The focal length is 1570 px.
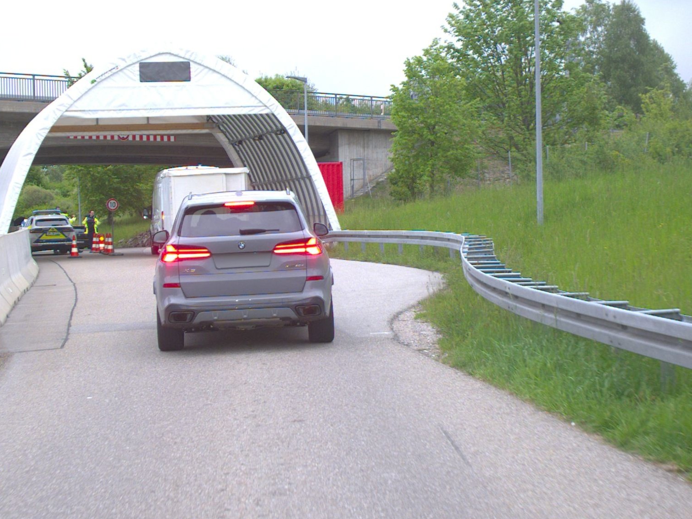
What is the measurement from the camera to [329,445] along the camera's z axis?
10.6 m

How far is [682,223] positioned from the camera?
24.6 m

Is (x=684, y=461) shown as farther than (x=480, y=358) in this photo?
No

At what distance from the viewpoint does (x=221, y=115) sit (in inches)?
1938

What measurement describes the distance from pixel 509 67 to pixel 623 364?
181 feet

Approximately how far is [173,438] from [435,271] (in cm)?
2092

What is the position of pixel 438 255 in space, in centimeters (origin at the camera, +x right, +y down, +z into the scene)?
(201, -8, 3390)

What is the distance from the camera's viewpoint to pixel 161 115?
48.7 meters

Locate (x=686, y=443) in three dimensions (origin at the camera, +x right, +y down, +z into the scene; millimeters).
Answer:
(2031, 1094, 9403)

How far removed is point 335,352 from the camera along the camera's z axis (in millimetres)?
16926

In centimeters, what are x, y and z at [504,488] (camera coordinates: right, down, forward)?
(88, 126, 872)

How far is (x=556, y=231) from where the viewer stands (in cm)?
3340

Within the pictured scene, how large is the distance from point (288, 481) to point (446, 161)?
50.9 m

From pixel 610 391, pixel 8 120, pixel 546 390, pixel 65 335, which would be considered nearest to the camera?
pixel 610 391

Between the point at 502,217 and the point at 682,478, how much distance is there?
100 feet

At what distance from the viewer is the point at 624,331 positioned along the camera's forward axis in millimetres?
11813

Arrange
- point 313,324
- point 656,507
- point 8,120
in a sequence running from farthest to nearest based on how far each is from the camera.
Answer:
1. point 8,120
2. point 313,324
3. point 656,507

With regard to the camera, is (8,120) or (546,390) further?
(8,120)

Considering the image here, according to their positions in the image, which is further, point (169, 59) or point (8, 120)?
point (8, 120)

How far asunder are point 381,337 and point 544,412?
699 cm

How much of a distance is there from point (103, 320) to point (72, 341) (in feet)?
9.89

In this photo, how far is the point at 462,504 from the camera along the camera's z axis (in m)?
8.29

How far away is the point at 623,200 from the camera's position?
102 feet
